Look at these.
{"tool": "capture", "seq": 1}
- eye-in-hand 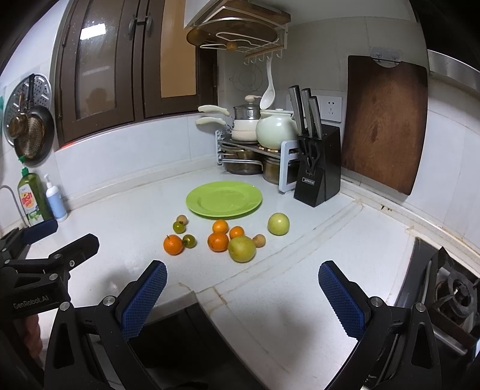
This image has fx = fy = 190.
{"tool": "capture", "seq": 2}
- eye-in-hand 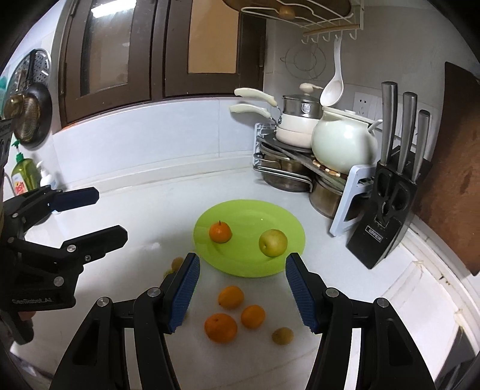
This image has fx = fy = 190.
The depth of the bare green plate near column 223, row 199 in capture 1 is 22 inches.
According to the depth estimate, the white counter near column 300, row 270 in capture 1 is 12 inches from the camera.
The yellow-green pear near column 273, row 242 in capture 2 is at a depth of 12 inches.
